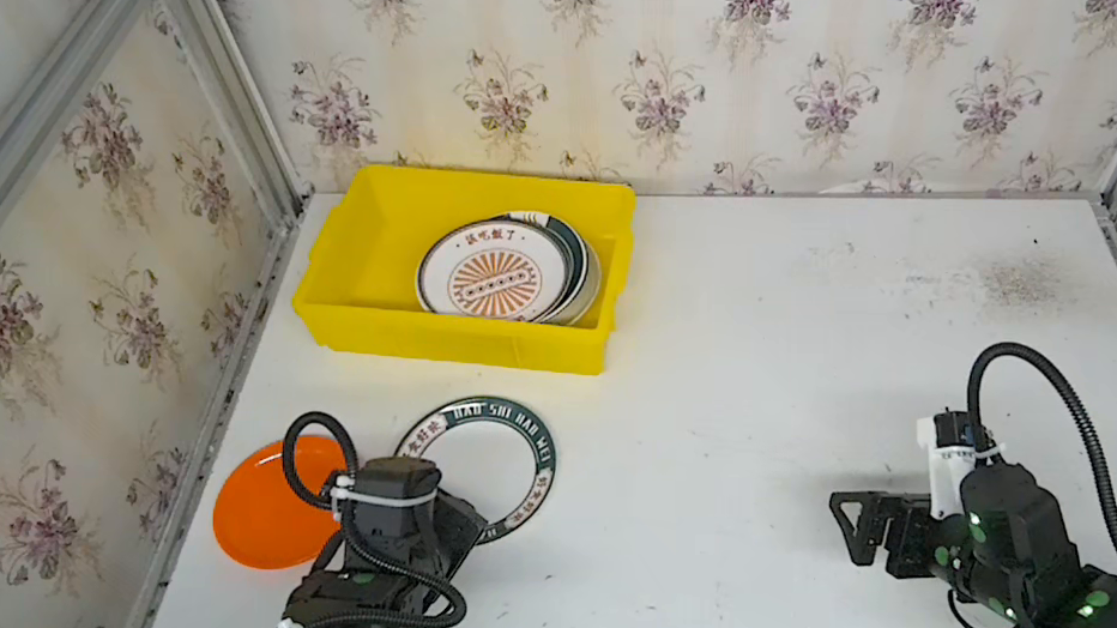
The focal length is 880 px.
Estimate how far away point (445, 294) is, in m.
1.05
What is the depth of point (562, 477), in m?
0.97
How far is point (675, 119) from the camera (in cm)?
121.1
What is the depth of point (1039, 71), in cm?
116.0
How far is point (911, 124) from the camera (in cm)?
121.8
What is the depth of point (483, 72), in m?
1.15
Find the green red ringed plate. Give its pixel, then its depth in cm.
(579, 293), 106.7 cm
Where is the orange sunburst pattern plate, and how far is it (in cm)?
(499, 270), 108.0 cm
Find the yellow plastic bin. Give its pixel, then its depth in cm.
(369, 249), 116.7 cm
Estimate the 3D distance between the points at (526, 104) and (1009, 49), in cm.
64.1
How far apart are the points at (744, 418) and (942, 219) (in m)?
0.45
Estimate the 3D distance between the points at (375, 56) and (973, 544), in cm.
92.1
